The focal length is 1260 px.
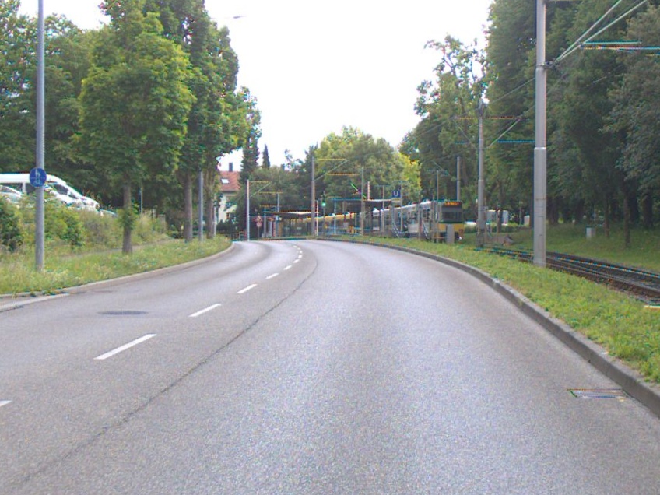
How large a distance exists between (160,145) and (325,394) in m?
26.4

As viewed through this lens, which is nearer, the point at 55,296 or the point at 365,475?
the point at 365,475

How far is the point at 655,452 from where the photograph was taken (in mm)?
8354

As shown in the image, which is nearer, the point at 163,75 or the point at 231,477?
the point at 231,477

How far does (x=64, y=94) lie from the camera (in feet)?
261

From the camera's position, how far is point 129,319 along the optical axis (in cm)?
1927

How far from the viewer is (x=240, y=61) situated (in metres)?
65.0

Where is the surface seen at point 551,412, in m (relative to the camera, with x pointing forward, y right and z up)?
(10.06, 1.77, -1.25)

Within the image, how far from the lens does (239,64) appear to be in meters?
65.0

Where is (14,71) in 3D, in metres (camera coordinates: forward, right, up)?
(79.37, -19.92, 10.60)

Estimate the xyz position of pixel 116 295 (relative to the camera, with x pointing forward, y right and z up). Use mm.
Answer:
(25814, -4377, -936)

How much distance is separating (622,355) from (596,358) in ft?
2.51

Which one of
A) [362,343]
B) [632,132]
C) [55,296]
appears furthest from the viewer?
[632,132]

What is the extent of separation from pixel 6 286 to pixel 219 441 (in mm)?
16389

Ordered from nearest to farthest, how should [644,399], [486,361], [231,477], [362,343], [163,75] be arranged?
1. [231,477]
2. [644,399]
3. [486,361]
4. [362,343]
5. [163,75]

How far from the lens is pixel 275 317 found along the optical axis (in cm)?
1922

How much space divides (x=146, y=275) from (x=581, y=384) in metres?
22.3

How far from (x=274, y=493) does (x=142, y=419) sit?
274 cm

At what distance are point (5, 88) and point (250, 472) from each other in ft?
248

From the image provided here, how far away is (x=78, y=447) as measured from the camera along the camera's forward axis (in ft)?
27.7

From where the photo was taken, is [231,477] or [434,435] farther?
[434,435]

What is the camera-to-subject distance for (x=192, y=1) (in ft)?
165

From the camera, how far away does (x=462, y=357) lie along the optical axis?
13951 mm
